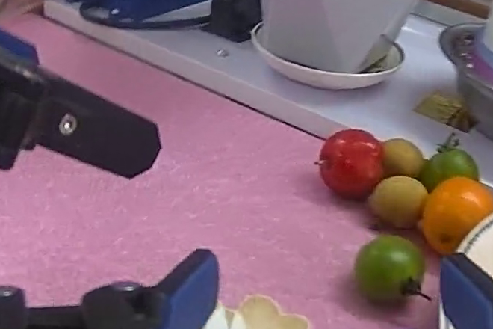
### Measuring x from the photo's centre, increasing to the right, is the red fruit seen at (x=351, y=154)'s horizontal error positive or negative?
Positive

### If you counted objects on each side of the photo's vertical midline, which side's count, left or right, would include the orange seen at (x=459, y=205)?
Right

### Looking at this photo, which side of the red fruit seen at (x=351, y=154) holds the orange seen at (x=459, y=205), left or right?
Right

